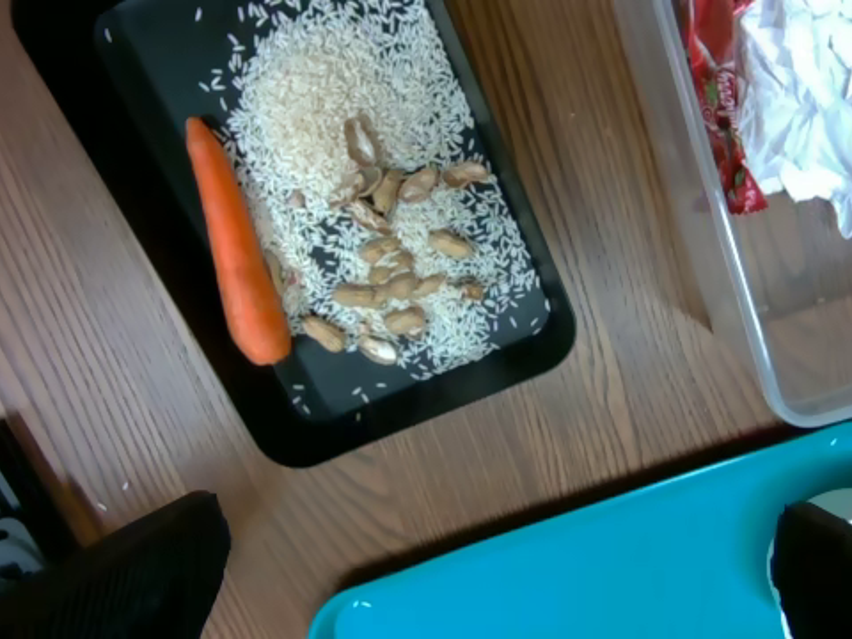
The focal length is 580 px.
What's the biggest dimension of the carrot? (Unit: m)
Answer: Estimated 0.134 m.
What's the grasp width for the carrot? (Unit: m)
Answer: Looks like 0.023 m.
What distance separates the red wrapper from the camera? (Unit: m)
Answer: Estimated at 0.271 m.
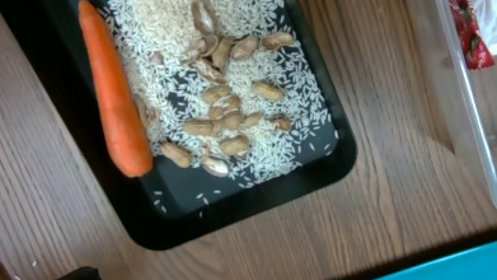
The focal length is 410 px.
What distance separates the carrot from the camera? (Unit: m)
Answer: Estimated at 0.308 m.
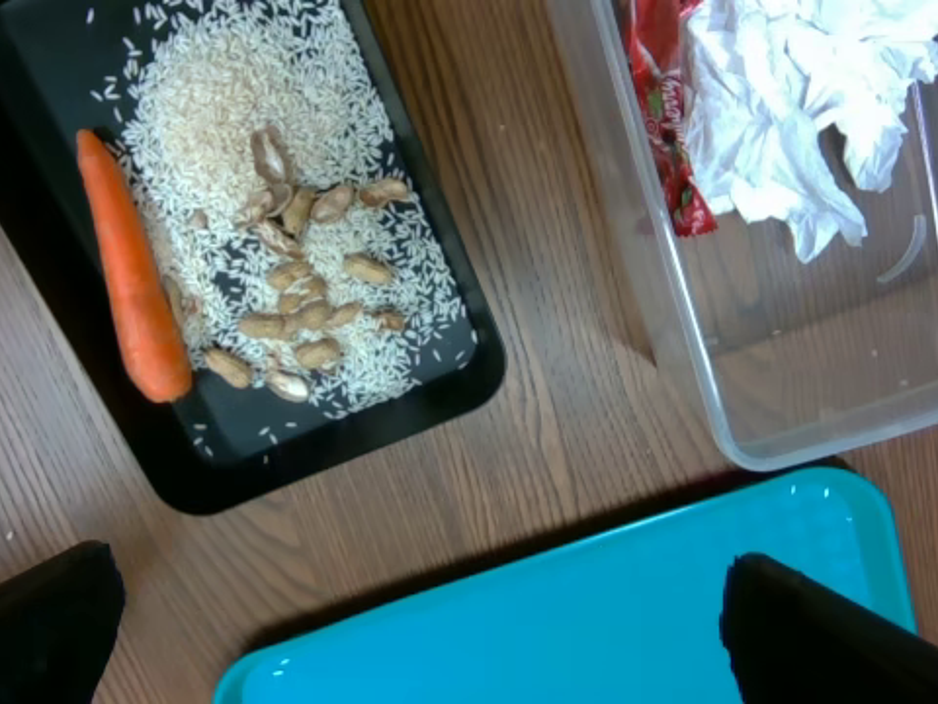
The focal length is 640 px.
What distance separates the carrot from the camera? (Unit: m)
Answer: Estimated at 0.308 m.
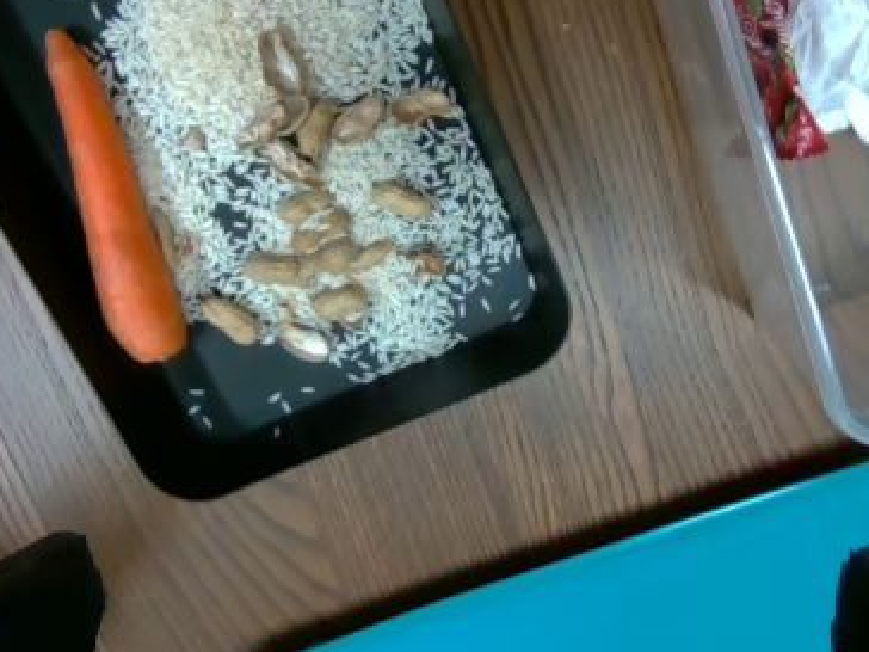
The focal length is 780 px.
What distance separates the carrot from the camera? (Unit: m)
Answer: Estimated at 0.308 m.
